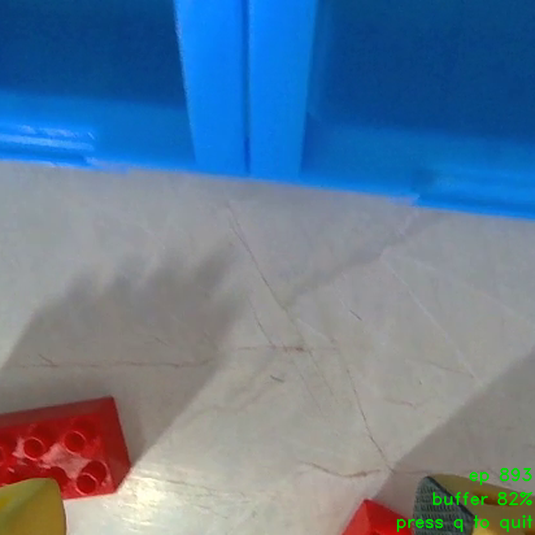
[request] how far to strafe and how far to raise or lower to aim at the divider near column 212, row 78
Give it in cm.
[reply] left: 0.5, up: 7.0
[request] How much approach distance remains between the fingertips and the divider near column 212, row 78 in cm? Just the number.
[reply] 3.5
